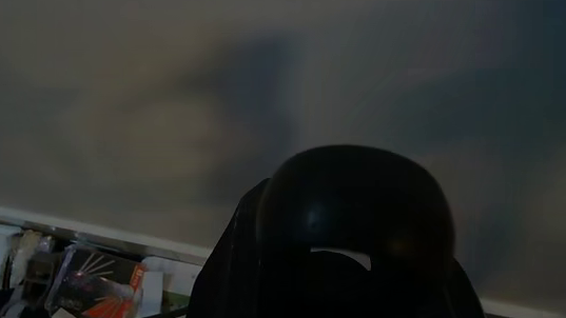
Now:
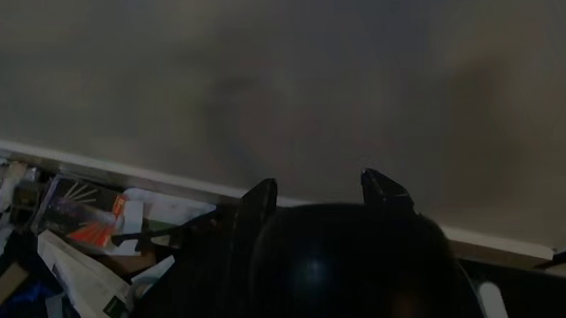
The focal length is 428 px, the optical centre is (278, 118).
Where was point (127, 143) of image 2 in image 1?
[147, 213]
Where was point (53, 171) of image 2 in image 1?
[68, 238]
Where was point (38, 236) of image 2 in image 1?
[52, 316]
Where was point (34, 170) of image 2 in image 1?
[49, 238]
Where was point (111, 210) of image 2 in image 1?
[129, 282]
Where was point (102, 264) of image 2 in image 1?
out of view
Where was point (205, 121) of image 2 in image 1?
[232, 194]
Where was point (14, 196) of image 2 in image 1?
[27, 268]
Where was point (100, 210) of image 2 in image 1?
[117, 283]
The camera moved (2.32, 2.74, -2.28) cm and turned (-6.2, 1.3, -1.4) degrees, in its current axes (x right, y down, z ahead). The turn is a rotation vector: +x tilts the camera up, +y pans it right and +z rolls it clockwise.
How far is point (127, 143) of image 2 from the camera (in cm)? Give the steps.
In image 1: (147, 213)
Lens distortion: small
Corrected for the turn = (147, 213) rotated by (6.2, -1.3, 1.4) degrees = (137, 163)
Disparity in y = 163 - 143 = 20 px
Pixels from centre = 163 - 118 = 45 px
Depth = (focal length × move down - pixels from centre × move ahead) / disparity = (428 × 2.74 - 45 × (-2.28)) / 20 = (1172.72 - (-102.6)) / 20 = 1275.32 / 20 = 63.8 cm
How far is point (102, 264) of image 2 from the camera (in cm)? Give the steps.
In image 1: out of view, so can't triangulate
Estimated depth ≈ 70.5 cm
